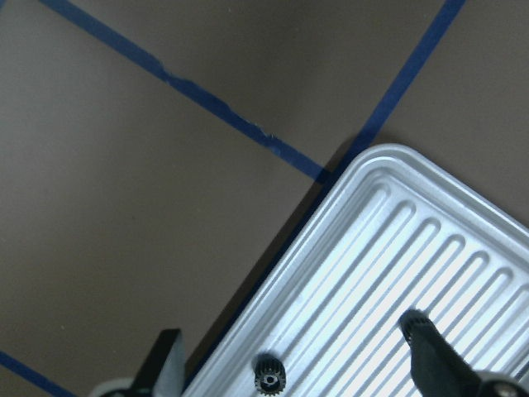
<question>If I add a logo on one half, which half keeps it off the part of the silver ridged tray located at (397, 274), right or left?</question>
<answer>left</answer>
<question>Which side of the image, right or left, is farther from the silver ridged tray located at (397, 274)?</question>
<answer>left</answer>
